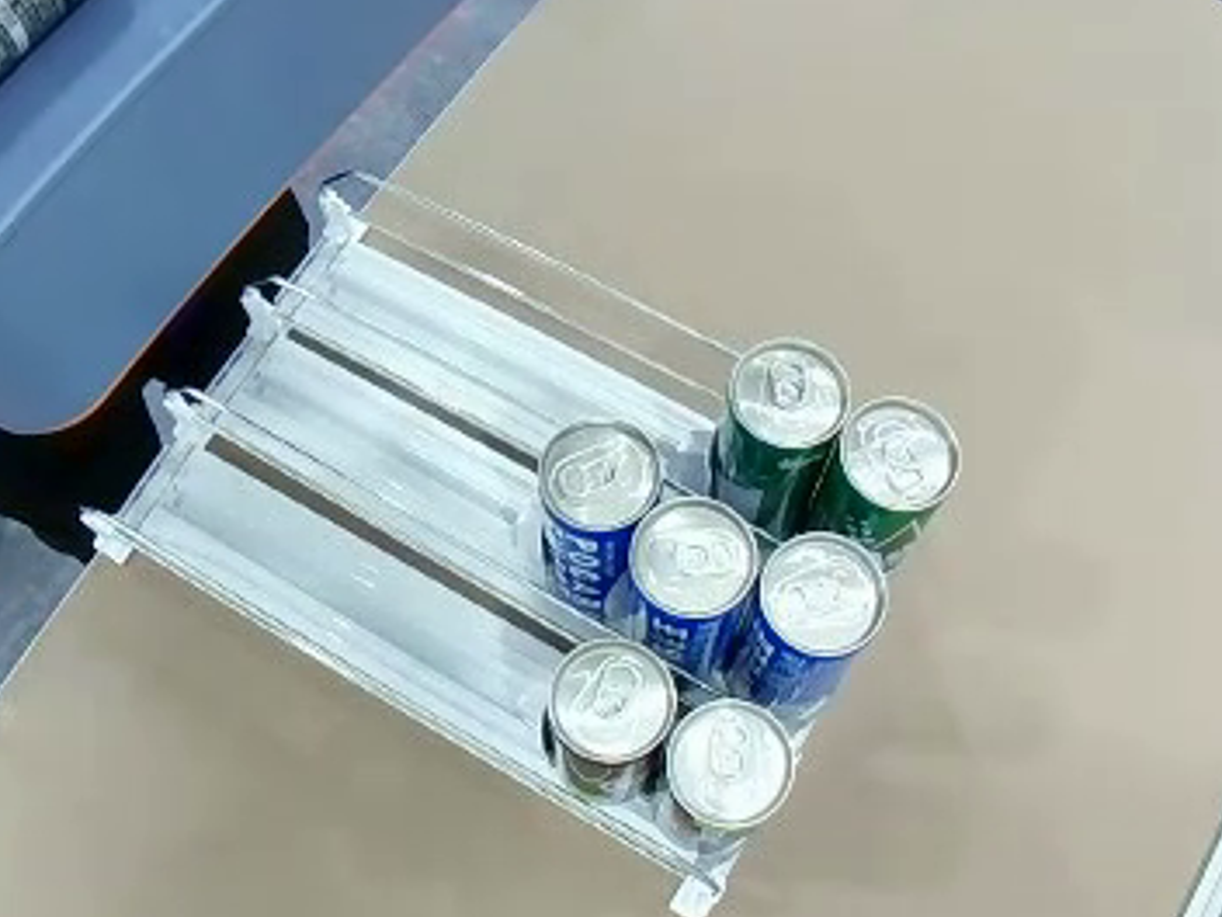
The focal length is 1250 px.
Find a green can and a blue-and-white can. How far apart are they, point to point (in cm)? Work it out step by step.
Green can: pixel (897, 460), depth ≈ 49.7 cm
Blue-and-white can: pixel (821, 599), depth ≈ 48.2 cm
Offset across the image ≈ 7.0 cm
Depth offset = 49.7 − 48.2 = 1.5 cm
Total distance = √(offset across the image² + depth offset²) = √(7.0² + 1.5²) = 7.2 cm
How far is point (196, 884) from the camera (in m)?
0.620
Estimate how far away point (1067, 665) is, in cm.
60.6
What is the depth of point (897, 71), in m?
0.718
